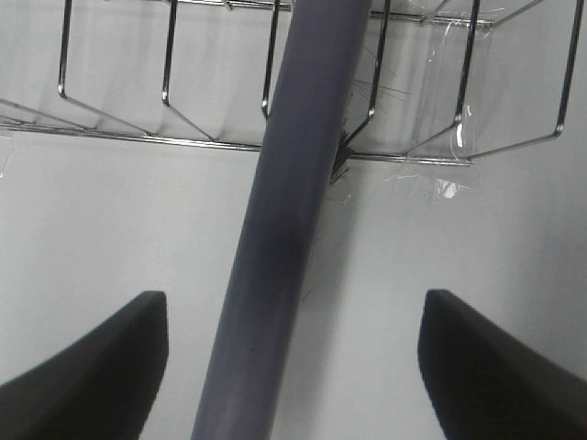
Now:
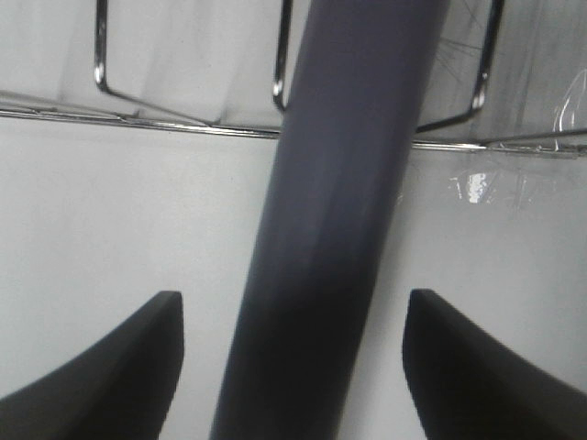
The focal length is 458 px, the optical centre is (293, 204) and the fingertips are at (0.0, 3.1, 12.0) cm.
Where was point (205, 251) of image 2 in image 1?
[205, 236]
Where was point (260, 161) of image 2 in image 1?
[247, 168]
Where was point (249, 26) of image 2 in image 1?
[241, 71]
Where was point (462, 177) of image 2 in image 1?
[392, 179]
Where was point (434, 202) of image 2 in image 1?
[373, 198]
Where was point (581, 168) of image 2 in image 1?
[473, 173]
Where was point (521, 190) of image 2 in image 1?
[434, 189]
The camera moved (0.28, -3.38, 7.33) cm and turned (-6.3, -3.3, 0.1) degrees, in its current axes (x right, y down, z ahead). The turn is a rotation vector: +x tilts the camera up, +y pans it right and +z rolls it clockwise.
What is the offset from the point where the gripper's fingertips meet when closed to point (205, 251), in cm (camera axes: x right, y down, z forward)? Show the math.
In image 1: (205, 236)
Lens distortion: small
Without the rotation = (205, 236) rotated by (6.3, 3.3, -0.1) degrees = (232, 186)
Shift in y = 186 - 251 = -65 px
Pixels from centre = 186 - 204 = -18 px
Depth = (focal length * move down - pixels from centre * move ahead) / shift = (458 * (-3.38) - (-18) * 7.33) / (-65) = (-1548.04 - (-131.94)) / (-65) = -1416.1 / (-65) = 21.8 cm
Right of the camera = (x - centre x) * depth / focal length = (205 - 293) * 21.8 / 458 = -4.2 cm
Down from the camera = (y - centre y) * depth / focal length = (251 - 204) * 21.8 / 458 = 2.2 cm
Offset = (right, down, depth) - fingertips = (-4.2, 2.2, 21.8) - (0.0, 3.1, 12.0) = (-4.2, -0.9, 9.8) cm
Would the fingertips close on that exact spot? no
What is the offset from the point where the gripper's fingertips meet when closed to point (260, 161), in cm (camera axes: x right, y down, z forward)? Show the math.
In image 1: (247, 168)
Lens distortion: small
Without the rotation = (247, 168) rotated by (6.3, 3.3, -0.1) degrees = (273, 117)
Shift in y = 117 - 161 = -44 px
Pixels from centre = 117 - 204 = -87 px
Depth = (focal length * move down - pixels from centre * move ahead) / shift = (458 * (-3.38) - (-87) * 7.33) / (-44) = (-1548.04 - (-637.71)) / (-44) = -910.33 / (-44) = 20.7 cm
Right of the camera = (x - centre x) * depth / focal length = (260 - 293) * 20.7 / 458 = -1.5 cm
Down from the camera = (y - centre y) * depth / focal length = (161 - 204) * 20.7 / 458 = -1.9 cm
Offset = (right, down, depth) - fingertips = (-1.5, -1.9, 20.7) - (0.0, 3.1, 12.0) = (-1.5, -5.0, 8.7) cm
Would the fingertips close on that exact spot? no
